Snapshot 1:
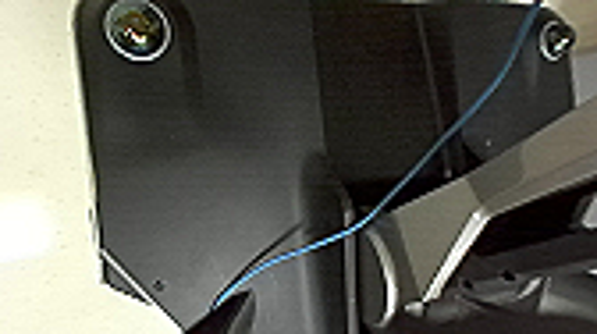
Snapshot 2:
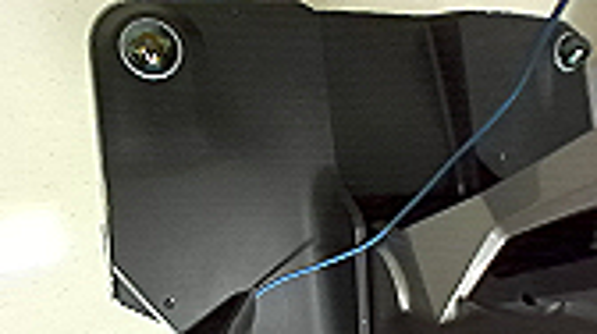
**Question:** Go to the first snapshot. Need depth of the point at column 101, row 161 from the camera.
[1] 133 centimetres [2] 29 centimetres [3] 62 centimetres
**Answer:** 2

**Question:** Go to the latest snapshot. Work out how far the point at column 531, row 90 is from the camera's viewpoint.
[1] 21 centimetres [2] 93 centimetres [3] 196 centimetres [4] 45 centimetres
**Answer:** 4

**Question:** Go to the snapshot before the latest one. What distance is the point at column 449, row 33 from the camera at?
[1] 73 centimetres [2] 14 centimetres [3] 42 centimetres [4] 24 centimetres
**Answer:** 3

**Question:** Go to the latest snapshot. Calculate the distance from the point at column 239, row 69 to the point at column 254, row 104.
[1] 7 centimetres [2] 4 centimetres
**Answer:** 2

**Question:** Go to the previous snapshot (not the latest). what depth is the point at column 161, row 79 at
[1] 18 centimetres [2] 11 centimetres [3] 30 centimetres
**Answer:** 3

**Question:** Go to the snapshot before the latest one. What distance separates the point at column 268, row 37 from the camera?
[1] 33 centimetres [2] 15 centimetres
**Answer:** 1

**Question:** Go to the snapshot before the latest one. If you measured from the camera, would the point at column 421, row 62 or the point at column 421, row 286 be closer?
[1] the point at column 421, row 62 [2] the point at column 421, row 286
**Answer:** 2

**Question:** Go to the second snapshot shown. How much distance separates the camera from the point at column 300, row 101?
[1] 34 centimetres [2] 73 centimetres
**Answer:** 1

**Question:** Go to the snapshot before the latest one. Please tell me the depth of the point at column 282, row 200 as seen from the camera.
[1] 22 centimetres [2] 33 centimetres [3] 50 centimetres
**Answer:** 2

